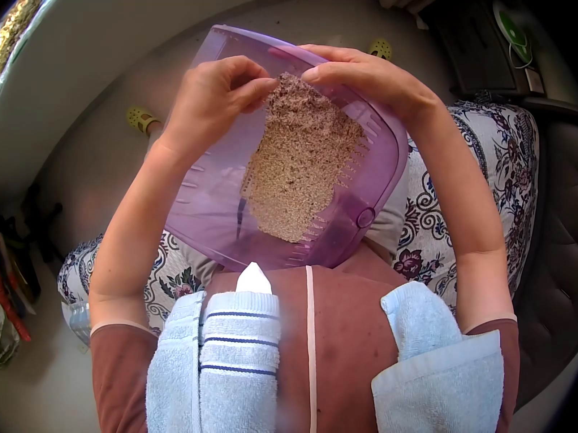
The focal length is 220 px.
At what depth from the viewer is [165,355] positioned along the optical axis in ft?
0.462

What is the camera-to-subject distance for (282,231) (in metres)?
0.307

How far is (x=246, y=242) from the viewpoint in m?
0.347

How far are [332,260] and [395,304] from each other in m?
0.109

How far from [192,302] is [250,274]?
6.6 centimetres

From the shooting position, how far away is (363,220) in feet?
0.844

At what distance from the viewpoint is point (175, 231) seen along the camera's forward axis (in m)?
0.244

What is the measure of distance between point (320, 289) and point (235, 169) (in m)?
0.173

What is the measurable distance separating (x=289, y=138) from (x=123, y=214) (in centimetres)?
19.9

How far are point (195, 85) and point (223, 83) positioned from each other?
0.079ft

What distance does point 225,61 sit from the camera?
152 mm

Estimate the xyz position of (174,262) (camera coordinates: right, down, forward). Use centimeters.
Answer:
(-28.4, 11.3, 49.1)

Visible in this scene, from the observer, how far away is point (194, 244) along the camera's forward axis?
0.251 metres

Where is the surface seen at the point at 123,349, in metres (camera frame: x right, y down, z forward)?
(-0.156, 0.127, 0.139)

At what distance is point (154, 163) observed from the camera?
0.529ft

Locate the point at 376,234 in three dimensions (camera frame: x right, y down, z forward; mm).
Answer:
(155, 29, 369)

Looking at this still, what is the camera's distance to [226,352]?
0.129 metres
